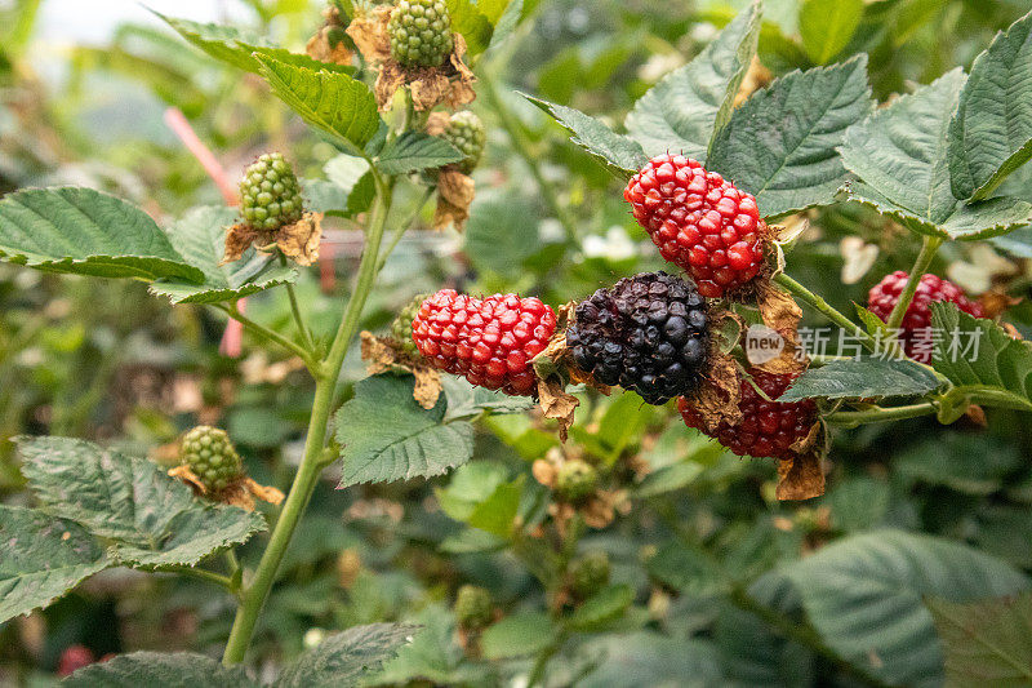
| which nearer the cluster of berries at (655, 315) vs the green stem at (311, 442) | The cluster of berries. |
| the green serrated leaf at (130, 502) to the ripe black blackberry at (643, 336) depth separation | 4.2 cm. |
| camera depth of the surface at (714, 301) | 19.3 cm. |
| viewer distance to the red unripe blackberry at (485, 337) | 19.4 cm. |
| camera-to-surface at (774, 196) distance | 21.2 cm. |
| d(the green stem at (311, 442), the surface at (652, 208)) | 9.1 cm. |
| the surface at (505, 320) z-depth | 19.6 cm. |
